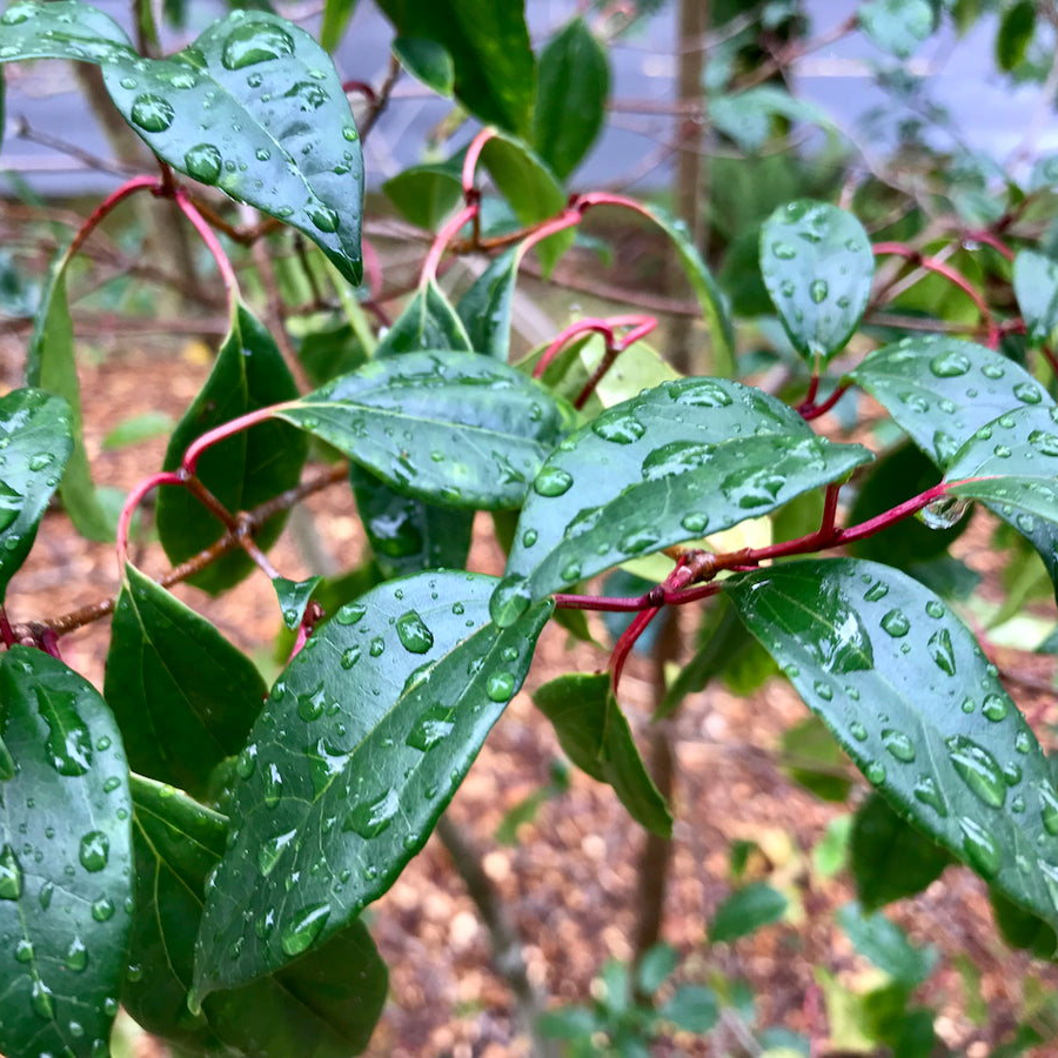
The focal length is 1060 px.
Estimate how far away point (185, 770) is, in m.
0.22
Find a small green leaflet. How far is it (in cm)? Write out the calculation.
Pixel: (354, 763)
Endpoints: (198, 996), (481, 577)
Size in the image = sqrt((481 - 198)^2 + (996 - 577)^2) = 506 px
Physical size: about 7.5 cm
Distance = focal length * physical size / size in the image = 1060 * 7.5 / 506 = 15.7 cm
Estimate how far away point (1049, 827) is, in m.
0.14
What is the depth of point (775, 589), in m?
0.16
